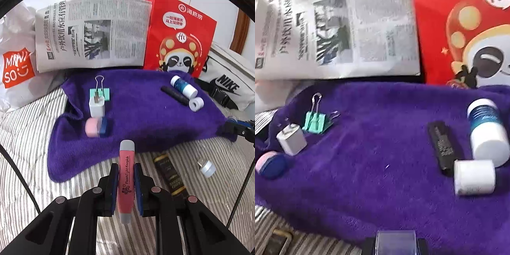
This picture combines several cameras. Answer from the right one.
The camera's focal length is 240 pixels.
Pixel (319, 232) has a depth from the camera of 18.5 centimetres.
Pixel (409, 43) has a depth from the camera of 30.2 centimetres.
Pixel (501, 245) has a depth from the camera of 12.2 centimetres.
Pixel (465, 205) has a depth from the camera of 18.4 centimetres.
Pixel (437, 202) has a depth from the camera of 19.3 centimetres.
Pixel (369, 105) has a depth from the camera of 34.3 centimetres.
